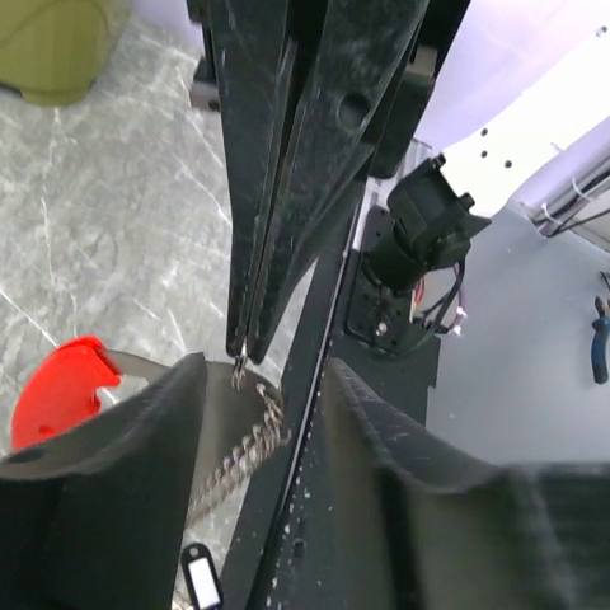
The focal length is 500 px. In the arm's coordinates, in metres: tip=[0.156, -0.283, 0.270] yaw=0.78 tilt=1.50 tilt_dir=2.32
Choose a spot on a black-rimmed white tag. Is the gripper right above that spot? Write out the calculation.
Black-rimmed white tag: pixel (201, 577)
Spot straight below the gripper: (142, 529)
Gap right in the picture ≈ 0.045 m
Gap up in the picture ≈ -0.027 m
Picture right, in the arm's axes = (cos(yaw), sin(yaw)) = (cos(0.78), sin(0.78)) = (0.711, 0.703)
Picture up, in the arm's axes = (-sin(yaw), cos(yaw)) = (-0.703, 0.711)
Move = gap right * picture right + gap up * picture up = 0.045 * (0.711, 0.703) + (-0.027) * (-0.703, 0.711) = (0.051, 0.012) m
Goal = tip + move = (0.156, -0.283) + (0.051, 0.012) = (0.207, -0.271) m
Length of the move = sqrt(0.051^2 + 0.012^2) = 0.052 m
Lined up (within 0.02 m)? 0.052 >= 0.02, so no
